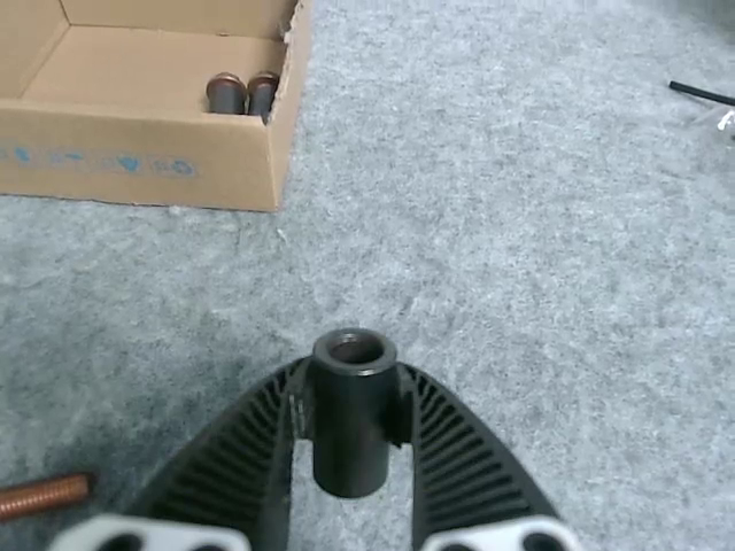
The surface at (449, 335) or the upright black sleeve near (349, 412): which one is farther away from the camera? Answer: surface at (449, 335)
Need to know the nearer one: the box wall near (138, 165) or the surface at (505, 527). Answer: surface at (505, 527)
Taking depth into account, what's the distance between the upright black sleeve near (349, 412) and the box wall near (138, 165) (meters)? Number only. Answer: 0.162
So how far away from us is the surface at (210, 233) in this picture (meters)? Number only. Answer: 0.233
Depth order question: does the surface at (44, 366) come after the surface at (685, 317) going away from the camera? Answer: no
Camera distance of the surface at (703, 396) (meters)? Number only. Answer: 0.200
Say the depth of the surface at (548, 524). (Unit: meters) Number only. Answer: 0.074
